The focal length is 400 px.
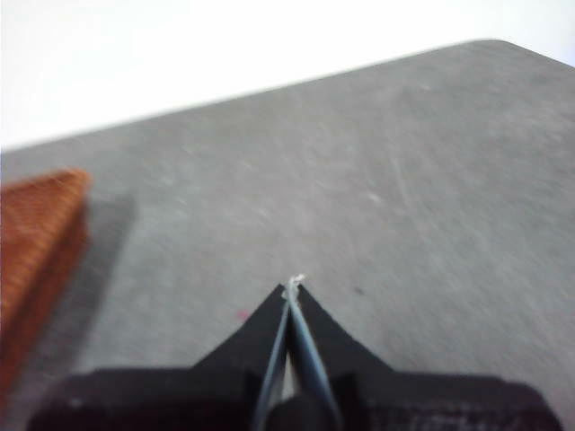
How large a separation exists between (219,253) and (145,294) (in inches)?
2.72

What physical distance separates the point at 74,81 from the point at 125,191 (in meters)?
0.302

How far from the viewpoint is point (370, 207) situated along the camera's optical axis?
381 mm

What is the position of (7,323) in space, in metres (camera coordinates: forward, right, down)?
(0.258, -0.182, 0.070)

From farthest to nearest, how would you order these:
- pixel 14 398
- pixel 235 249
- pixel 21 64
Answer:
1. pixel 21 64
2. pixel 235 249
3. pixel 14 398

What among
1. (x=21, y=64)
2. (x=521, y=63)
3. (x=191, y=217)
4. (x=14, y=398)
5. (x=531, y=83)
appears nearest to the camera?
(x=14, y=398)

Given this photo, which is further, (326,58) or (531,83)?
(326,58)

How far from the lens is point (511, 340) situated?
248 mm

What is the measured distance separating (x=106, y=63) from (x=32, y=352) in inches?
19.91

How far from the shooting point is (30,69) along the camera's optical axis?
0.649 m

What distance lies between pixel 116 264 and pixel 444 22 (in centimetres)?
63.1

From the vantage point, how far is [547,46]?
0.723 m

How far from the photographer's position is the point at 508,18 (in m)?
0.686

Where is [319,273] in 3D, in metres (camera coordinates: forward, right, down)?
(0.322, 0.020, 0.047)

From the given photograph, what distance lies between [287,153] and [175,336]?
272 mm

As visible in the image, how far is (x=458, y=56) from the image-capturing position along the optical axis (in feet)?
2.231

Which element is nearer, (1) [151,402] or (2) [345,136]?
(1) [151,402]

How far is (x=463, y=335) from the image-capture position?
0.841ft

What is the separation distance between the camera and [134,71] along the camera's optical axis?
0.672 m

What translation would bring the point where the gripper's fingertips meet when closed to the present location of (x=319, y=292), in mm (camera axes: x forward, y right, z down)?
(173, 19, 33)

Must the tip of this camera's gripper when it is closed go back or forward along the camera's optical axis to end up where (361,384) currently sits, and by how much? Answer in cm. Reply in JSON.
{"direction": "back", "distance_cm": 7.8}

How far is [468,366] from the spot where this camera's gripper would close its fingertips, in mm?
160

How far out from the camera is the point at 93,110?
701mm

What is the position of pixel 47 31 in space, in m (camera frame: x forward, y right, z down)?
(0.621, -0.379, -0.280)

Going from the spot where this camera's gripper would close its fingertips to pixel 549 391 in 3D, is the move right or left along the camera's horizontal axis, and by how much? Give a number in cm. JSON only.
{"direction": "right", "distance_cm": 13.9}

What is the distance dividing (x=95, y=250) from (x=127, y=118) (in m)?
0.386

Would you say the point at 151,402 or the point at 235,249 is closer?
the point at 151,402
